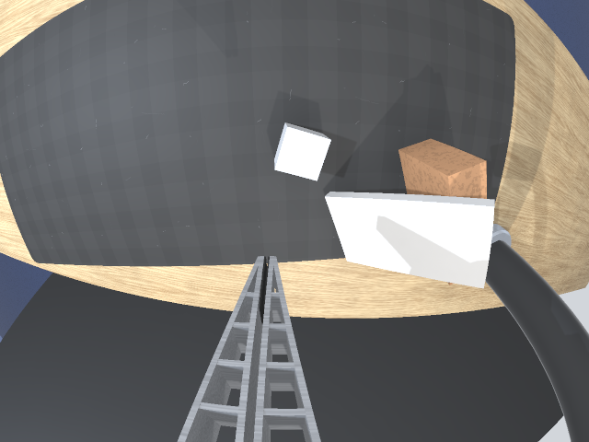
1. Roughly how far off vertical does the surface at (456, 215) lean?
44°
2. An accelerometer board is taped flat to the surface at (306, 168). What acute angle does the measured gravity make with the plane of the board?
90°
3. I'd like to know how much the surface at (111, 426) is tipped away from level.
90°
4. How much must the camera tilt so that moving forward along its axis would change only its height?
28°
